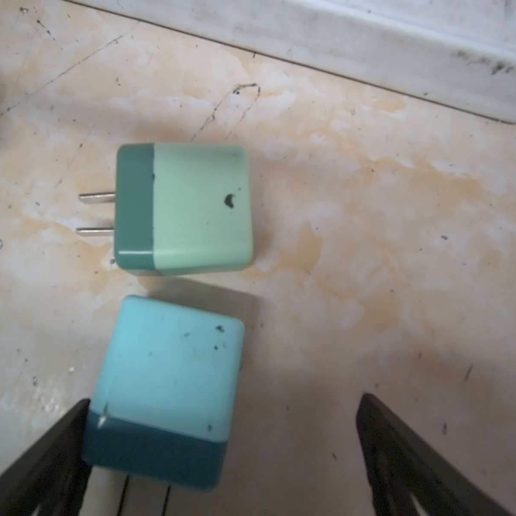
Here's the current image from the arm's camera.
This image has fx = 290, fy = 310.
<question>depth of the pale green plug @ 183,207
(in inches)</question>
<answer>3.7 in.</answer>
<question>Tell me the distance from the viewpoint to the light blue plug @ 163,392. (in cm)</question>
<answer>8.1 cm.</answer>
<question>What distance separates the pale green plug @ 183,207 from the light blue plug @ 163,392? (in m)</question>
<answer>0.052 m.</answer>
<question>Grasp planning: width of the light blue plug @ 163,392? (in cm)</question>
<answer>3.8 cm.</answer>
